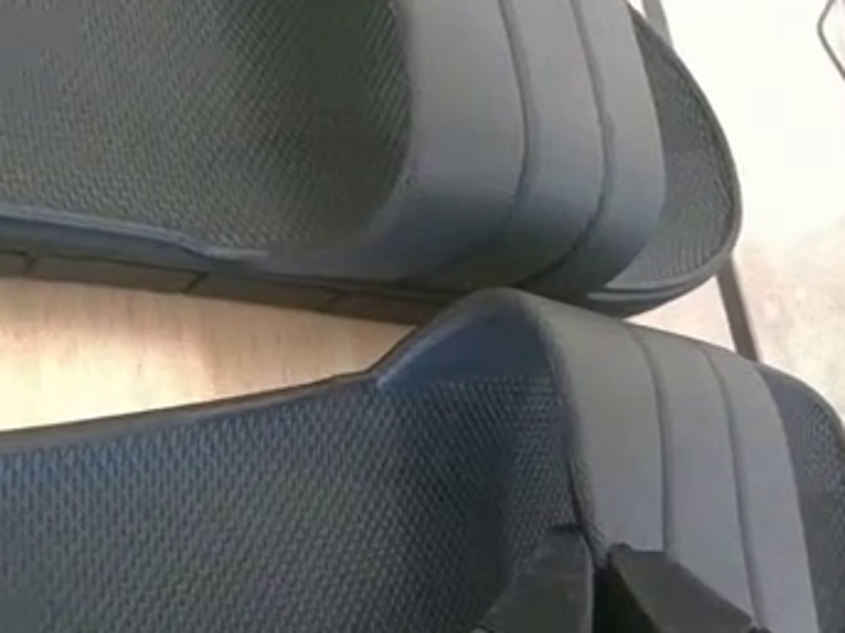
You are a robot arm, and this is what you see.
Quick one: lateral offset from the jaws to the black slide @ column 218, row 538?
left by 2.1 in

